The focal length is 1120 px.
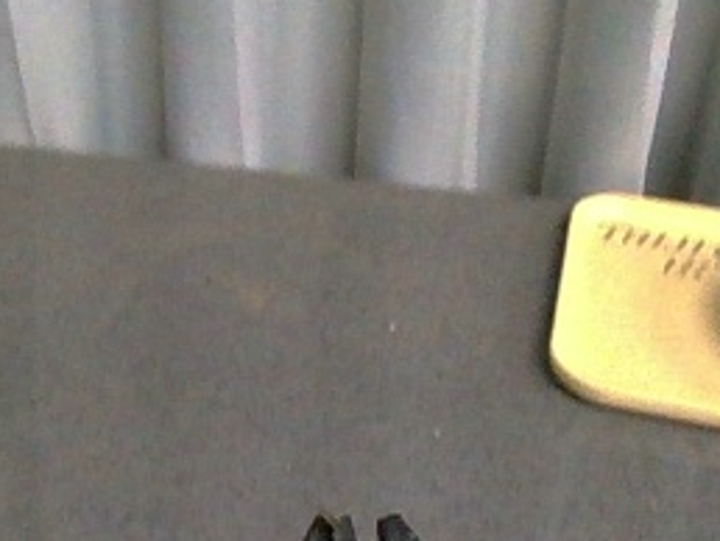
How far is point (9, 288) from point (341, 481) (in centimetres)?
24.5

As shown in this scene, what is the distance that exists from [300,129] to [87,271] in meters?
0.199

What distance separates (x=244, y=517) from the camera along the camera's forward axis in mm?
462

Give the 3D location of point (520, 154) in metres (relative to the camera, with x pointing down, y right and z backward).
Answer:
(-0.080, 0.110, -0.795)

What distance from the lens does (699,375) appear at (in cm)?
57.8

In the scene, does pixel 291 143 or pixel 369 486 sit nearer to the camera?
pixel 369 486

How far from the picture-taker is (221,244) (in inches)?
27.01

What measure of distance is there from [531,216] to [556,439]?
0.829ft

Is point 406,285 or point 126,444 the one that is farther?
point 406,285

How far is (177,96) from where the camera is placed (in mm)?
749

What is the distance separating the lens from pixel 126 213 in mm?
721

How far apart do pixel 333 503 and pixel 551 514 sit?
0.092m

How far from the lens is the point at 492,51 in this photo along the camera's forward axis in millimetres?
739

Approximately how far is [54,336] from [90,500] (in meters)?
0.138

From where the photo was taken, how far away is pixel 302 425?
0.521 metres

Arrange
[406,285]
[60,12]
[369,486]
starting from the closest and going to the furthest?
[369,486]
[406,285]
[60,12]

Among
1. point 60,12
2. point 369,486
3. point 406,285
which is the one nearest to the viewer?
point 369,486

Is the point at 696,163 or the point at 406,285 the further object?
the point at 696,163

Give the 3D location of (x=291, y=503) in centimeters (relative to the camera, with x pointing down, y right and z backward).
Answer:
(9.9, -3.0, -47.1)

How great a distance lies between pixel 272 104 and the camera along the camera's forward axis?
2.472 feet

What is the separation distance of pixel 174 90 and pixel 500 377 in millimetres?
318

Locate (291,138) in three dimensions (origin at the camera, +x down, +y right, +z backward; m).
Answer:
(-0.091, -0.049, -0.775)

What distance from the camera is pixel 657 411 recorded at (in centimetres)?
54.3
